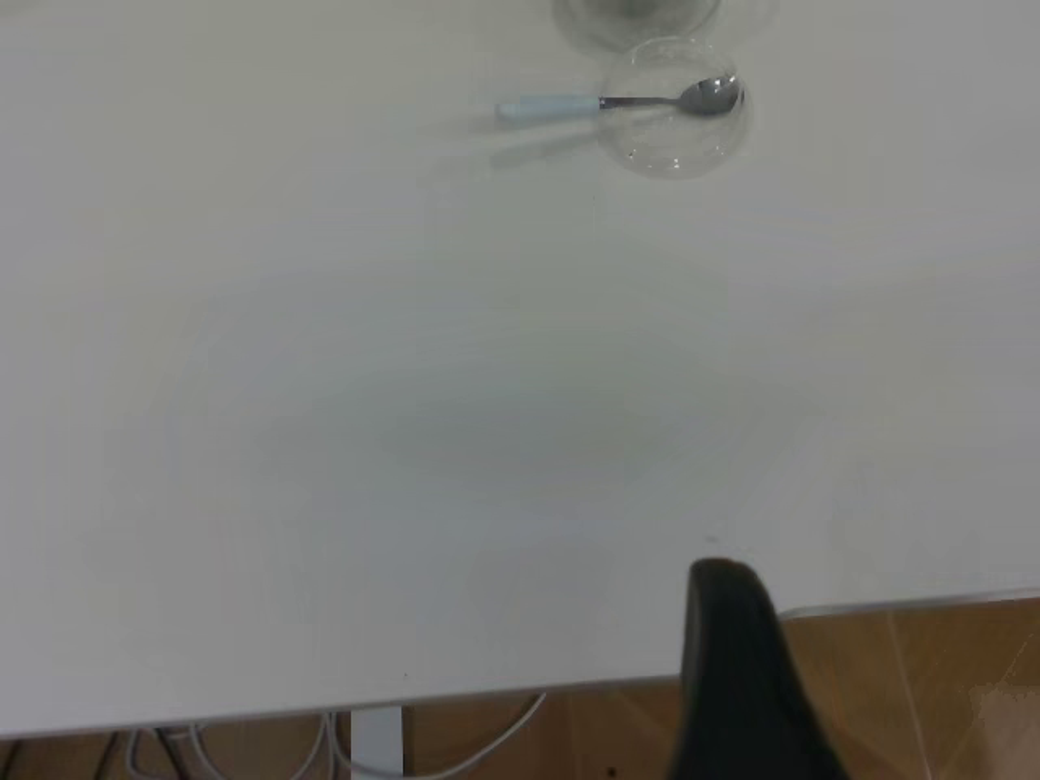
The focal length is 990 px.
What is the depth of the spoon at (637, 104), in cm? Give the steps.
True size ≈ 14.0 cm
Edge pixels: (500, 119), (740, 93)
Size in pixels = √((740 - 500)² + (119 - 93)²) = 241 px
Distance from the camera = focal length · true size / size in pixels = 990 · 14.0 / 241 = 57.5 cm
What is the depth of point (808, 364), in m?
0.505
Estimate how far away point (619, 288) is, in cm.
53.0
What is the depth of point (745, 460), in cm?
48.3
